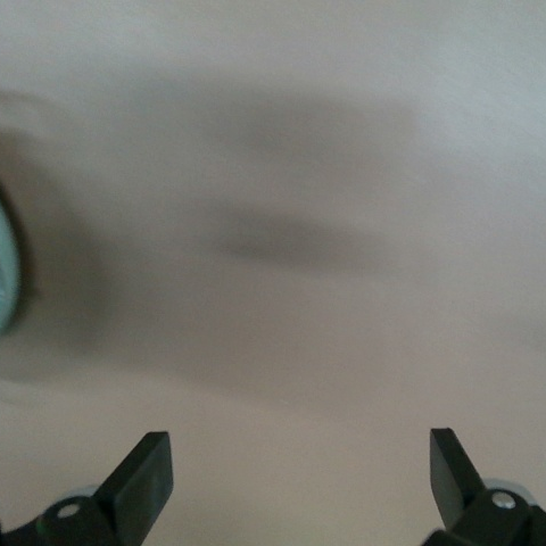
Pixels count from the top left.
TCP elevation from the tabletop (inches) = 8
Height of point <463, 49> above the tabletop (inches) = 0
